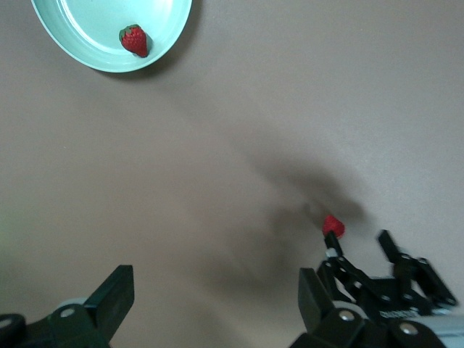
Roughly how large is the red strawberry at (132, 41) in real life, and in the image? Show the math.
Physical span ≈ 3.0 cm
Edge pixels: (132, 25), (133, 52)
Span in the image = sqrt((133 - 132)^2 + (52 - 25)^2) = 27 px
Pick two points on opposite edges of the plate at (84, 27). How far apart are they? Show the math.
Physical span ≈ 16.1 cm
Edge pixels: (51, 36), (178, 36)
Span in the image = 178 - 51 = 127 px
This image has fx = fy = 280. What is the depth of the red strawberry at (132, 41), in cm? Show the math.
Distance = focal length * physical span / span in the image = 280 * 3.0 / 27 = 31.1 cm
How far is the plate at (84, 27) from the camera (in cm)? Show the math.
Distance = focal length * physical span / span in the image = 280 * 16.1 / 127 = 35.5 cm
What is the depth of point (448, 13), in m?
0.327
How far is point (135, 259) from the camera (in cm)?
46.4
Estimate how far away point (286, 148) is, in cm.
38.9
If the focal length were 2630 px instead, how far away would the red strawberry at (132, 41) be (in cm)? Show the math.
Distance = focal length * physical span / span in the image = 2630 * 3.0 / 27 = 292.2 cm
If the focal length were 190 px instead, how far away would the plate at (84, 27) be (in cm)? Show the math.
Distance = focal length * physical span / span in the image = 190 * 16.1 / 127 = 24.1 cm
